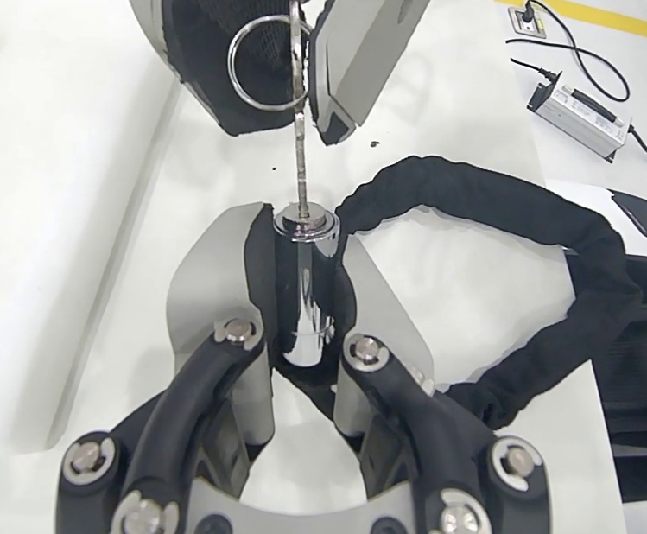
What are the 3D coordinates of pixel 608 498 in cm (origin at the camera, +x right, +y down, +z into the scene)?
(15.2, 12.3, 22.4)

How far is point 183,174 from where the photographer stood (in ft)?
0.735

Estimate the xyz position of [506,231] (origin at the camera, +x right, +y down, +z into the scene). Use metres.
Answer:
(0.115, -0.023, 0.264)

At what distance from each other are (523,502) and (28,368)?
153 millimetres

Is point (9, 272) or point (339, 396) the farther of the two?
point (9, 272)

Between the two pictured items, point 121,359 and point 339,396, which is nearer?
point 339,396

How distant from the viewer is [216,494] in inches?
2.56

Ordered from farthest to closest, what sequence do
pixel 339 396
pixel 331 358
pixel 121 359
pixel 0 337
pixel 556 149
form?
pixel 556 149 > pixel 121 359 > pixel 0 337 > pixel 331 358 > pixel 339 396

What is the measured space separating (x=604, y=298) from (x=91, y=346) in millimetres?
282

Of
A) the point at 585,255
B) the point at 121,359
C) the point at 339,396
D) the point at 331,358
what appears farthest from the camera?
the point at 585,255

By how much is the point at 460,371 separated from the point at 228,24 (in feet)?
0.665

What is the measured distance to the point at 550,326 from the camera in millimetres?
232

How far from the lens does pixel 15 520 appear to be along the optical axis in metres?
0.152

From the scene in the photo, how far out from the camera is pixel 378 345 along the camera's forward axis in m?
0.088

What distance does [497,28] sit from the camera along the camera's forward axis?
351 mm

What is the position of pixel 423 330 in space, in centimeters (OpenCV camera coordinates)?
(5.4, 3.4, 23.0)

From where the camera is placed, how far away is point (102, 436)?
76mm

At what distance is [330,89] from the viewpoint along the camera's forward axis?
78 mm

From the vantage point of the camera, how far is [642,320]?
59.6 cm

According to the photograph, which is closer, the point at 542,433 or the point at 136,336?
the point at 136,336

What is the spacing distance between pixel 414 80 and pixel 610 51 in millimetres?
1641

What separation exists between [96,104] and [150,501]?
0.183 metres

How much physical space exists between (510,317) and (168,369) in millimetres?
191
